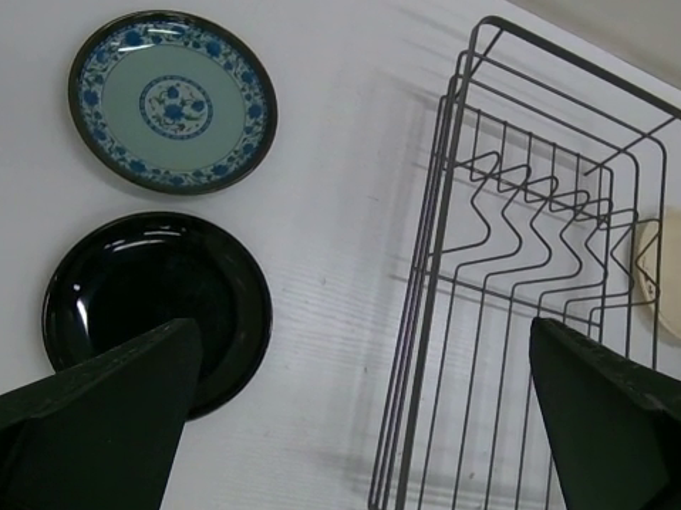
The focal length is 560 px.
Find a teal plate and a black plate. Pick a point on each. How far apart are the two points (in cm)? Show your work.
Teal plate: pixel (171, 98), depth ≈ 43.0 cm
Black plate: pixel (148, 269), depth ≈ 39.9 cm
Difference in the image plane ≈ 13.3 cm
Depth difference = 43.0 − 39.9 = 3.1 cm
Total distance = √(difference in the image plane² + depth difference²) = √(13.3² + 3.1²) = 13.7 cm
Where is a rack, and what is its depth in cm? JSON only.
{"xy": [553, 158], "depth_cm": 57.9}
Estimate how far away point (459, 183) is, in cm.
52.6
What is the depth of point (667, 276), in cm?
61.3
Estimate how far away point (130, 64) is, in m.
0.421
